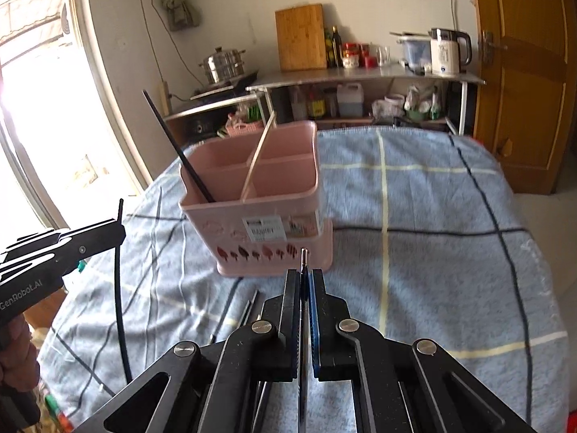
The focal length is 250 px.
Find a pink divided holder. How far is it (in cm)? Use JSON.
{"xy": [259, 236], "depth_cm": 25.2}
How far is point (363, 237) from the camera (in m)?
0.302
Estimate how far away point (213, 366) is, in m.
0.066
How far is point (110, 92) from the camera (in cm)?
96.4
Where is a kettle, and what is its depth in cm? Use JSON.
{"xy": [445, 48], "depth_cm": 78.1}
